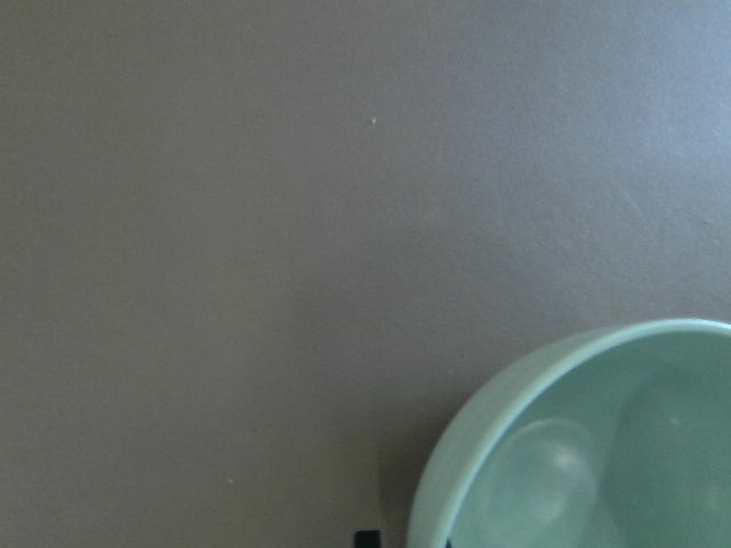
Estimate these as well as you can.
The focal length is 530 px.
Q1. What's the camera's distance to the point at (528, 35)?
A1. Maybe 0.201 m.

Q2. How far away does the point at (211, 402) sit from the point where this was shot?
A2. Estimated at 0.175 m.

Q3. Where along the depth axis is the point at (635, 461), counting from the camera?
A3. About 0.196 m.

Q4. Figure out whether the point at (600, 99) or the point at (161, 97) is nearer the camera.
A4. Looks like the point at (161, 97).

Q5. What's the camera depth reading for the point at (651, 224)?
A5. That's 0.212 m.

Q6. Depth of the point at (414, 97) from the viewer?
A6. 0.189 m.

